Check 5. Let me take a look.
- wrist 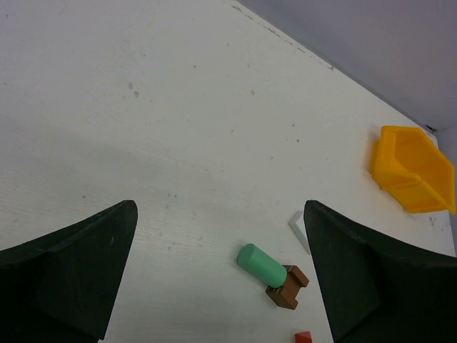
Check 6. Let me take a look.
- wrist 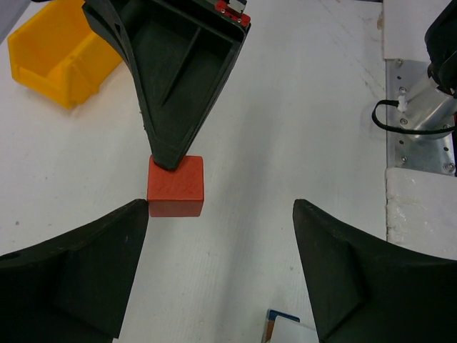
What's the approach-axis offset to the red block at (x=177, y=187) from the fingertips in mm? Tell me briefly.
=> Roughly 13 mm.
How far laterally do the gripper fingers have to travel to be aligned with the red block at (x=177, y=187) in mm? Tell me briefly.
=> About 22 mm left.
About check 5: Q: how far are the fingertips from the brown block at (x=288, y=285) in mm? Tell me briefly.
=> Approximately 240 mm.
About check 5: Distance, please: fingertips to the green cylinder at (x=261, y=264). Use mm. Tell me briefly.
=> Looks like 202 mm.
